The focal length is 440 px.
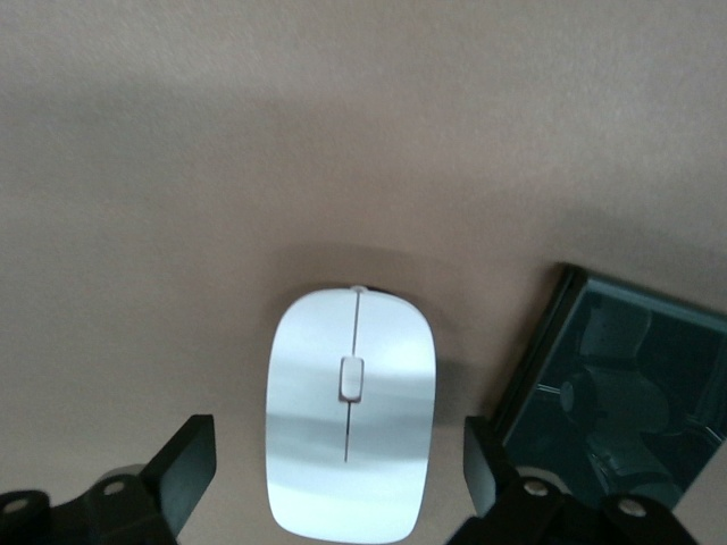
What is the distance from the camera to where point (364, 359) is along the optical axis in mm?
139

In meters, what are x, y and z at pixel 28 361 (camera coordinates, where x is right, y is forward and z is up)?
(-0.131, 0.169, -0.033)

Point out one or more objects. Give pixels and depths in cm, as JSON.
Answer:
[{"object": "white mouse", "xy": [351, 416], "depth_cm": 14.2}]

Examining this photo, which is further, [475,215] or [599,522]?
[475,215]

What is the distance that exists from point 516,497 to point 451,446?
0.069 metres

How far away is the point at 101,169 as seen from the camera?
14.4 cm

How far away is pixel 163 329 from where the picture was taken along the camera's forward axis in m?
0.161

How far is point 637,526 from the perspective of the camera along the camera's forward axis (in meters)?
0.092

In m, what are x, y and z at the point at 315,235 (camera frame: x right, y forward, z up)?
(-0.017, 0.147, 0.014)

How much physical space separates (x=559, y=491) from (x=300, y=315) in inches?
3.38

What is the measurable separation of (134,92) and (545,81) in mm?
125

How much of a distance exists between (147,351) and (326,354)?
0.075 metres

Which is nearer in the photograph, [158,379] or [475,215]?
[475,215]

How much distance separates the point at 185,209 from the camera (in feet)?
0.481

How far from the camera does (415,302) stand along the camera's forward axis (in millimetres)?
154

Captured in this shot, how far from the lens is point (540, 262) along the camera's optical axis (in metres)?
0.146

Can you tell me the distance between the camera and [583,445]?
15.6cm

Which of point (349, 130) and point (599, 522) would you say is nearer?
point (599, 522)
